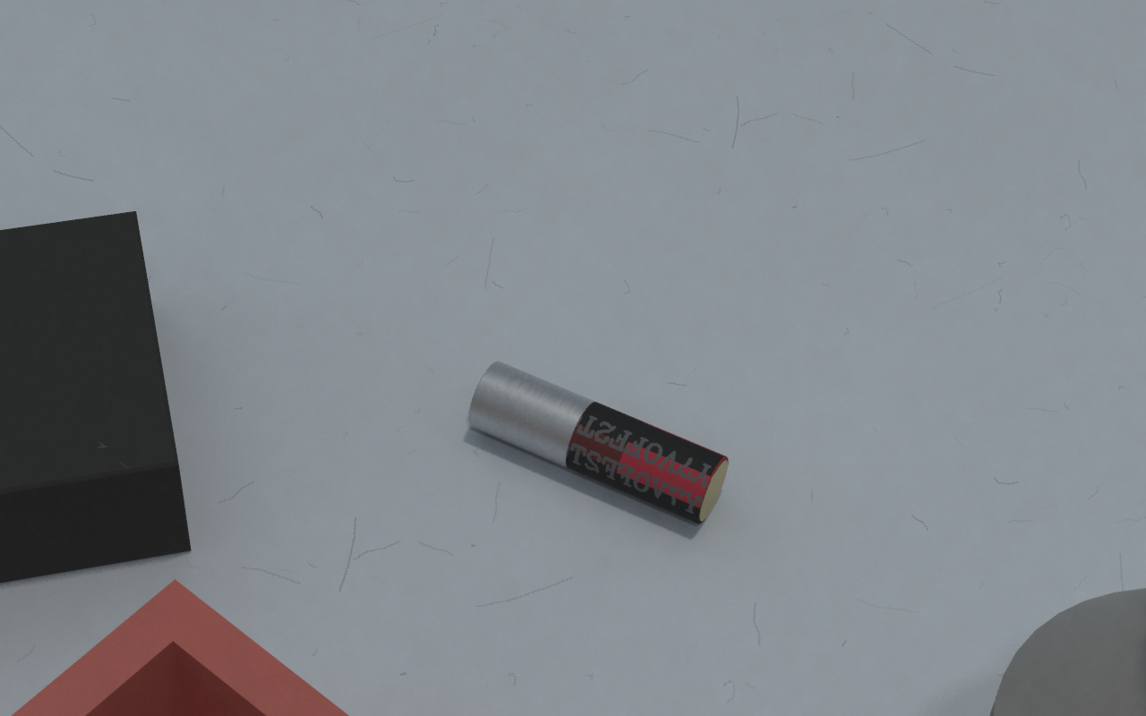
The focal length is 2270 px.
Calculate the distance from the battery at x=598, y=441 to point x=1017, y=635. Roughly is fine.
4 inches.
What's the depth to the battery at x=598, y=441? Roughly is fine.
22 inches.
Please tell me the depth of point x=1017, y=635 as seen from the camera. Roughly is fine.
22 inches.
